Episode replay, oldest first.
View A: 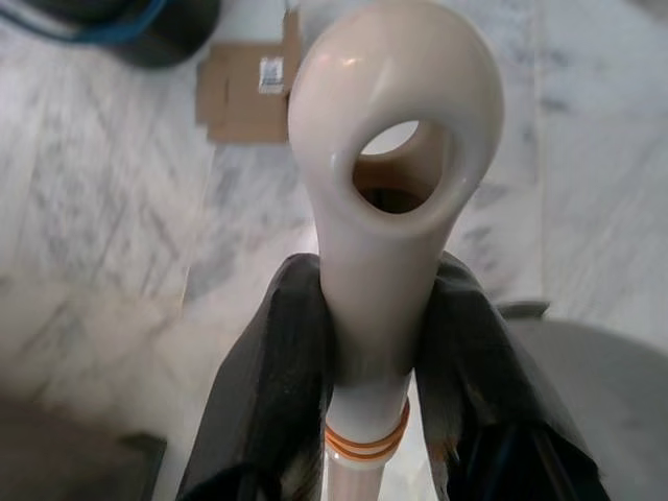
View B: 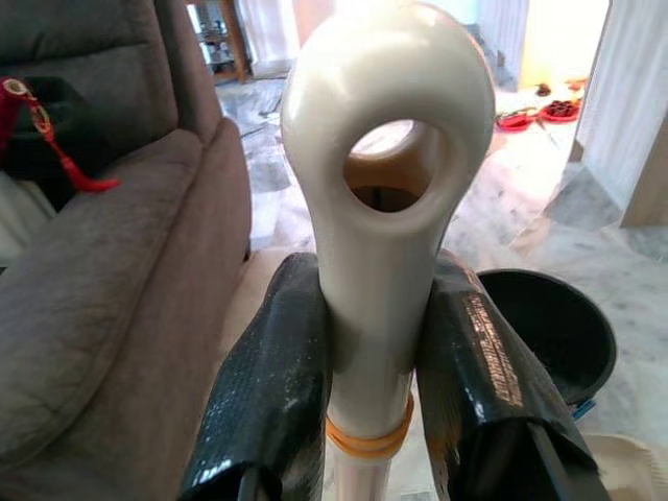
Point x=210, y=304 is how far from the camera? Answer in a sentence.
From the lens, point x=210, y=304 is about 91 cm away.

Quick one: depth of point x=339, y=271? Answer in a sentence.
Along the camera's viewing axis, point x=339, y=271 is 7 cm out.

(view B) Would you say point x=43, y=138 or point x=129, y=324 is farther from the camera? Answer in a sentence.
Of the two, point x=43, y=138 and point x=129, y=324, the farther is point x=43, y=138.

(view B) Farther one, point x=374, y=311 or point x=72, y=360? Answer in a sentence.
Between point x=72, y=360 and point x=374, y=311, the one that lies farther from the camera is point x=72, y=360.

